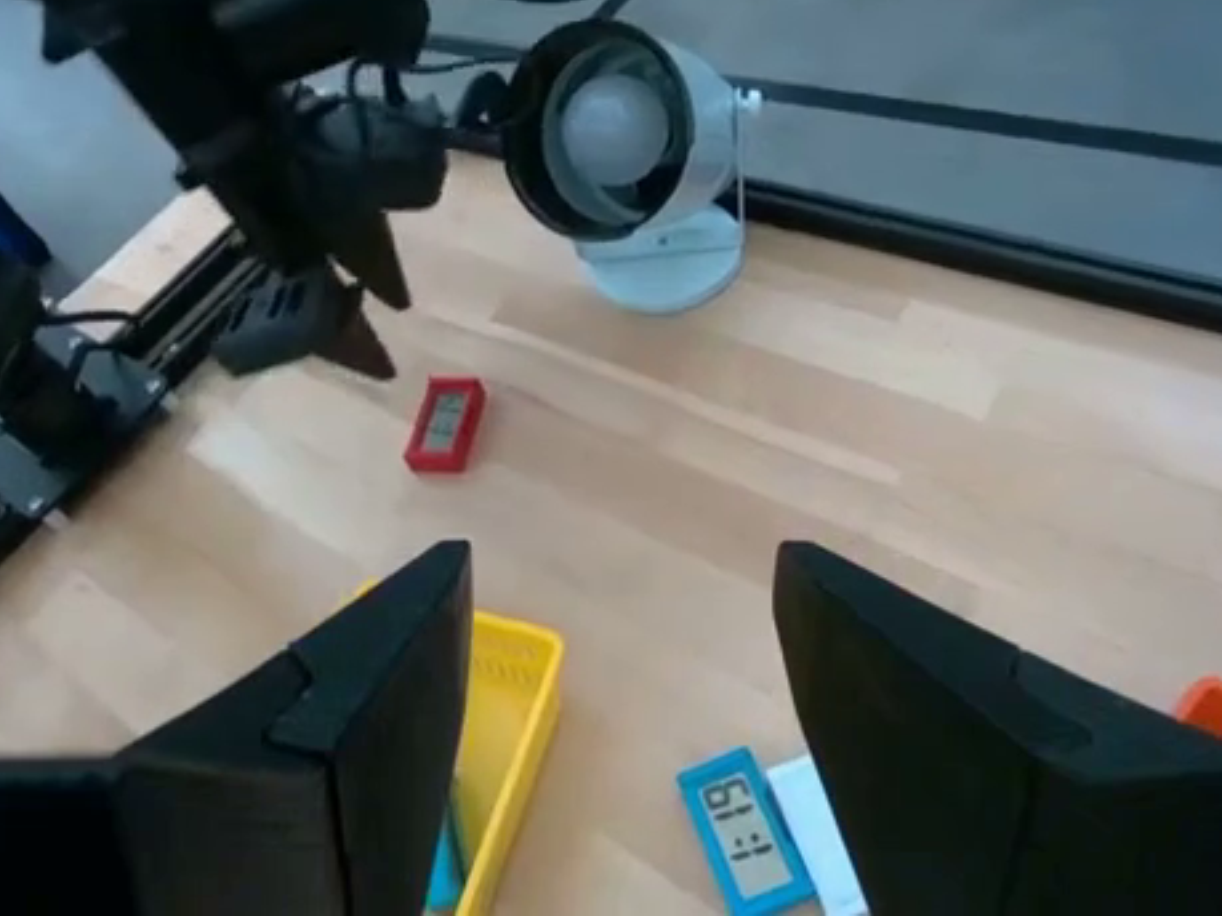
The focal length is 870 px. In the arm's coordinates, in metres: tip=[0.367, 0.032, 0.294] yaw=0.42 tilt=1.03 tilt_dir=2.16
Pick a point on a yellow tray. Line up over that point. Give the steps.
Yellow tray: pixel (501, 717)
Going straight down, the gripper lands: below the picture
Error right in the picture ≈ -0.126 m
Error up in the picture ≈ 0.093 m
Picture right, in the arm's axes = (cos(yaw), sin(yaw)) = (cos(0.42), sin(0.42)) = (0.913, 0.408)
Picture up, in the arm's axes = (-sin(yaw), cos(yaw)) = (-0.408, 0.913)
Move = error right · picture right + error up · picture up = -0.126 · (0.913, 0.408) + 0.093 · (-0.408, 0.913) = (-0.153, 0.034) m
New position = tip + move = (0.367, 0.032) + (-0.153, 0.034) = (0.214, 0.066) m
Distance to move = √((-0.153)² + 0.034²) = 0.157 m
Lined up already (within 0.02 m)? 0.157 ≥ 0.02, so no
